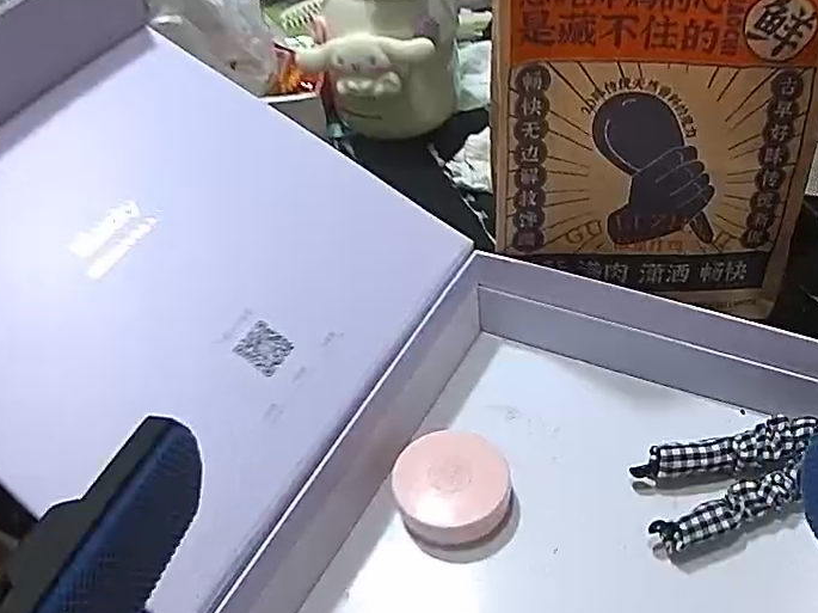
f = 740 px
Which way does the lavender box seen at (x=77, y=237) travel if it's shoved outward, away from the photo's middle, left or right? Format: JSON -> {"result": "left"}
Which would take more wrapping paper to cover completely, the round pink compact seen at (x=448, y=479) or the cream character kettle seen at (x=388, y=48)? Format: JSON -> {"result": "the cream character kettle"}
Suppose a sound pulse were emitted from the camera. Which would it hit sooner, the round pink compact seen at (x=448, y=479) or the cream character kettle seen at (x=388, y=48)? Format: JSON -> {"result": "the round pink compact"}
Should a claim that the cream character kettle seen at (x=388, y=48) takes up less space than the round pink compact seen at (x=448, y=479) be corrected? Format: JSON -> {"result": "yes"}
